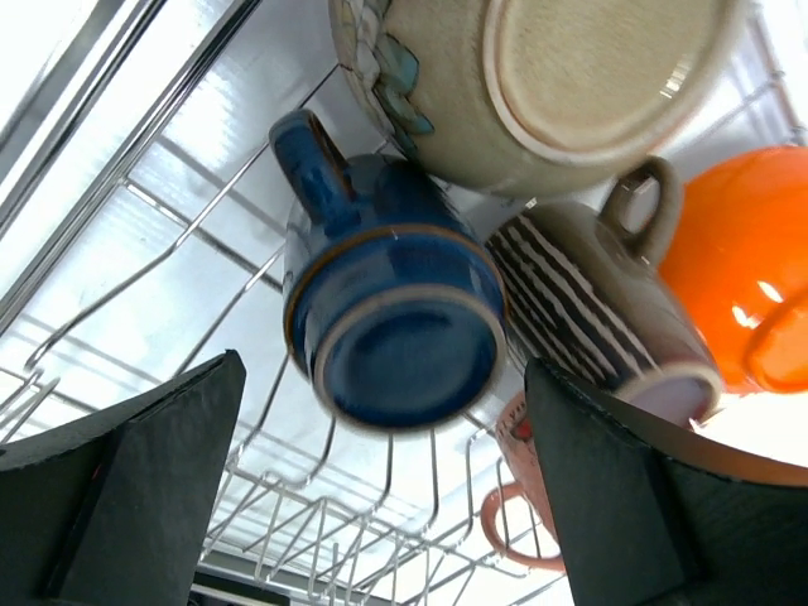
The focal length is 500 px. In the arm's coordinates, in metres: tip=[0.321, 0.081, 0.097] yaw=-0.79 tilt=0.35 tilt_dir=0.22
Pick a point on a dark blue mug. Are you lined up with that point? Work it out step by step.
Dark blue mug: pixel (394, 291)
Spot straight below the gripper: (382, 364)
Offset right in the image ≈ 0.001 m
Offset up in the image ≈ 0.037 m
Image right, in the arm's axes = (cos(yaw), sin(yaw)) = (cos(-0.79), sin(-0.79)) = (0.704, -0.710)
Image up, in the arm's axes = (-sin(yaw), cos(yaw)) = (0.710, 0.704)
Move = offset right × image right + offset up × image up = 0.001 × (0.704, -0.710) + 0.037 × (0.710, 0.704) = (0.027, 0.025) m
New position = tip + move = (0.321, 0.081) + (0.027, 0.025) = (0.348, 0.106) m
Distance to move = √(0.027² + 0.025²) = 0.037 m
Lined up (within 0.02 m)? 0.037 ≥ 0.02, so no
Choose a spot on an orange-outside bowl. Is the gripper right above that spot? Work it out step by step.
Orange-outside bowl: pixel (734, 265)
Spot straight below the gripper: (382, 364)
Offset right in the image ≈ 0.138 m
Offset up in the image ≈ 0.007 m
Image right, in the arm's axes = (cos(yaw), sin(yaw)) = (cos(-0.79), sin(-0.79)) = (0.704, -0.710)
Image up, in the arm's axes = (-sin(yaw), cos(yaw)) = (0.710, 0.704)
Move = offset right × image right + offset up × image up = 0.138 × (0.704, -0.710) + 0.007 × (0.710, 0.704) = (0.102, -0.093) m
New position = tip + move = (0.321, 0.081) + (0.102, -0.093) = (0.423, -0.012) m
Distance to move = √(0.102² + (-0.093)²) = 0.138 m
Lined up (within 0.02 m)? 0.138 ≥ 0.02, so no
